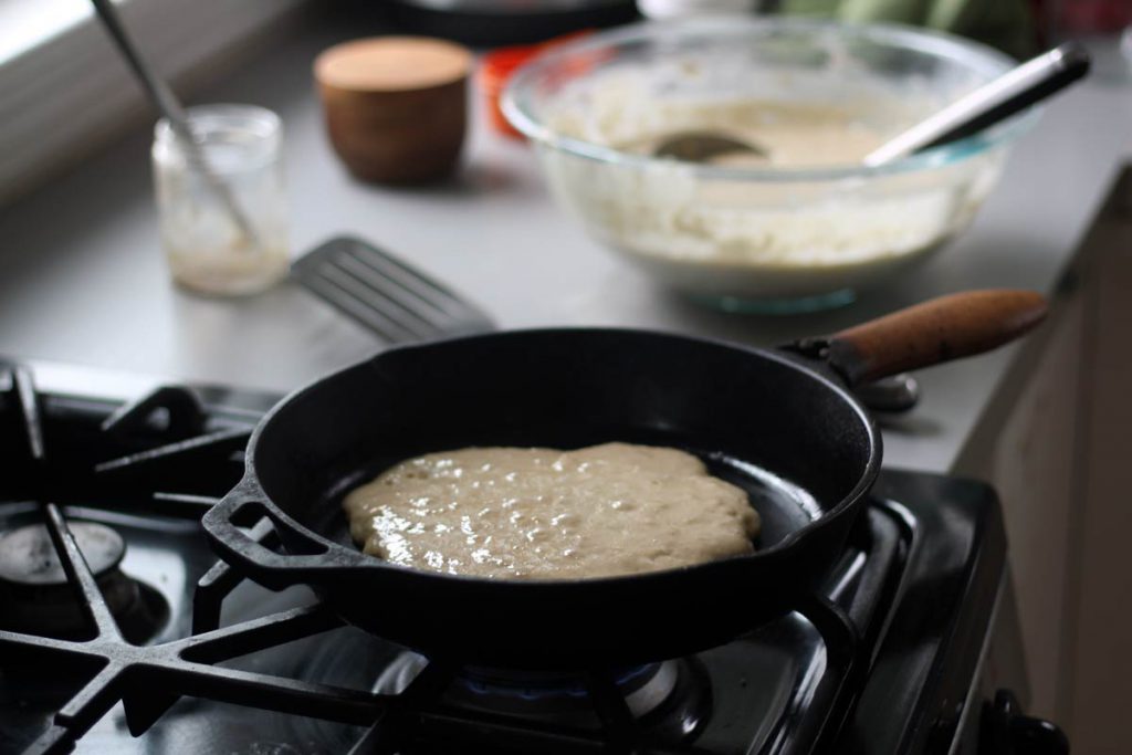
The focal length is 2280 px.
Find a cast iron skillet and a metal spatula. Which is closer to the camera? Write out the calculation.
Cast iron skillet: pixel (588, 405), depth ~ 102.5 cm
Metal spatula: pixel (386, 293), depth ~ 117.9 cm
Depths: 102.5 < 117.9
Answer: cast iron skillet
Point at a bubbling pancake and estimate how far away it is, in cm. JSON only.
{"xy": [551, 514], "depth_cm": 93.3}
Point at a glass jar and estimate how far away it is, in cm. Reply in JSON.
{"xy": [206, 211], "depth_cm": 123.3}
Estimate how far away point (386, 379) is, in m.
0.998
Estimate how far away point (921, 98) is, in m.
1.362
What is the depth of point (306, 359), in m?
1.177
